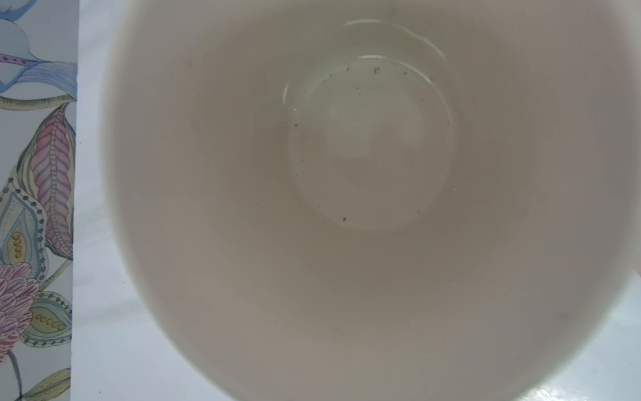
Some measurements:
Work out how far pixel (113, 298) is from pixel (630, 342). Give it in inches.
Looks like 12.6 inches.

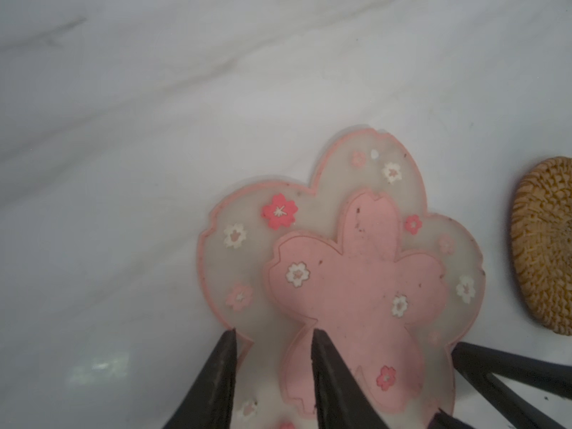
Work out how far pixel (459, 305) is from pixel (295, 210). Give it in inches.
Looks like 4.1 inches.

